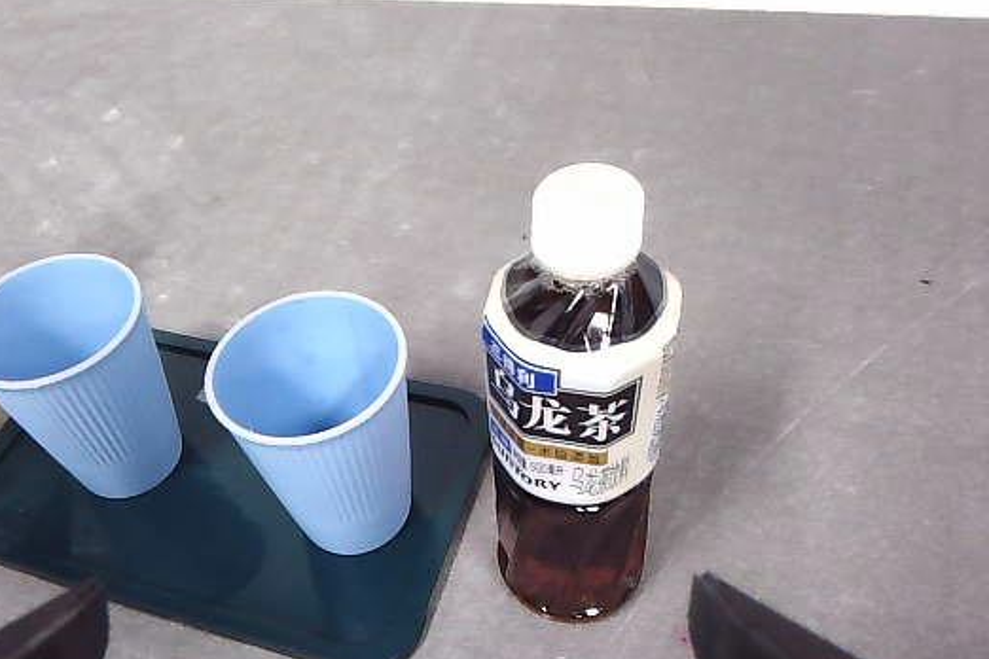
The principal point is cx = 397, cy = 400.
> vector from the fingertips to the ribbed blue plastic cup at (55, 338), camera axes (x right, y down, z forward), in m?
(-0.168, -0.060, 0.295)
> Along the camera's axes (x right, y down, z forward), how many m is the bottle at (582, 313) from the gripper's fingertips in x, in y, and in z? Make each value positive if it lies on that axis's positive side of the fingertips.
(0.052, -0.055, 0.121)
